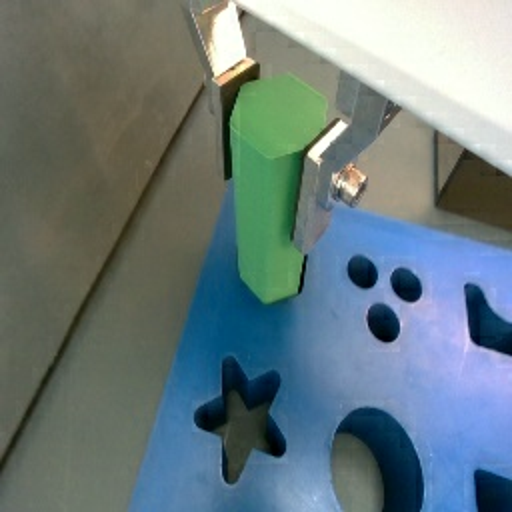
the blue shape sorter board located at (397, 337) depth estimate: 6.9 inches
